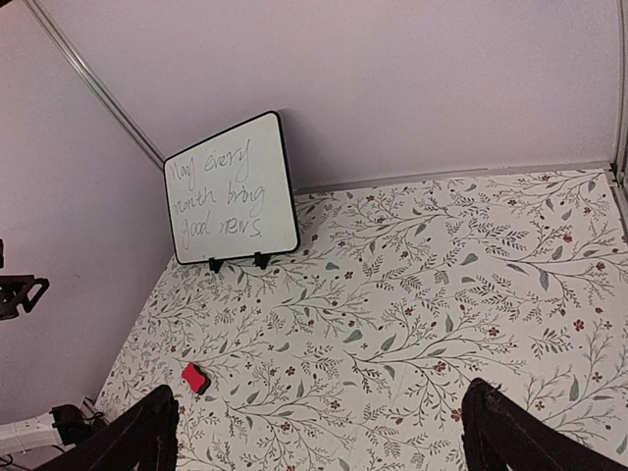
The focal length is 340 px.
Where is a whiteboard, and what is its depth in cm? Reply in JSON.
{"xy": [228, 183], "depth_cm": 74.1}
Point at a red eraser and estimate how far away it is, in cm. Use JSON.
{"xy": [192, 375], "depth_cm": 58.7}
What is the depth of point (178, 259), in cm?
87.1
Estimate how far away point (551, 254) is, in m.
0.43
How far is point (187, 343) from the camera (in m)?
0.68
